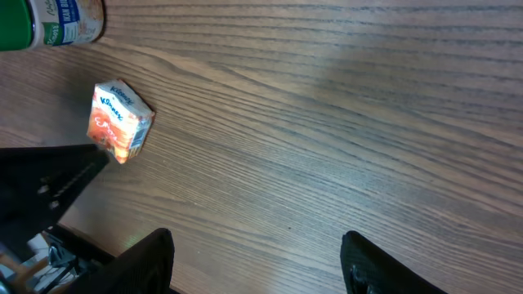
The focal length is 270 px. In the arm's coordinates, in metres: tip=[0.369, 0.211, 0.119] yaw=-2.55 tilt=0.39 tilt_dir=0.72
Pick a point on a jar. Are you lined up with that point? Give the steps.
Jar: at (41, 23)
Where the gripper would land: (324, 121)
Offset right in the image: about -0.199 m
Offset up in the image: about 0.066 m
Image right, in the arm's axes = (cos(yaw), sin(yaw)) = (cos(-2.55), sin(-2.55)) = (-0.830, -0.558)
Image up, in the arm's axes = (-sin(yaw), cos(yaw)) = (0.558, -0.830)
Move = offset right * image right + offset up * image up = -0.199 * (-0.830, -0.558) + 0.066 * (0.558, -0.830) = (0.202, 0.056) m
New position = tip + move = (0.369, 0.211) + (0.202, 0.056) = (0.571, 0.267) m
Length of the move = sqrt(0.202^2 + 0.056^2) = 0.210 m
Lined up (within 0.02 m)? 0.210 >= 0.02, so no
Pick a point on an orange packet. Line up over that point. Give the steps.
Orange packet: at (120, 119)
Where the gripper would land: (324, 121)
Offset right in the image: about -0.184 m
Offset up in the image: about -0.017 m
Image right, in the arm's axes = (cos(yaw), sin(yaw)) = (cos(-2.55), sin(-2.55)) = (-0.830, -0.558)
Image up, in the arm's axes = (-sin(yaw), cos(yaw)) = (0.558, -0.830)
Move = offset right * image right + offset up * image up = -0.184 * (-0.830, -0.558) + (-0.017) * (0.558, -0.830) = (0.143, 0.117) m
New position = tip + move = (0.369, 0.211) + (0.143, 0.117) = (0.512, 0.328) m
Length of the move = sqrt(0.143^2 + 0.117^2) = 0.185 m
Lined up before moving (within 0.02 m)? 0.185 >= 0.02, so no
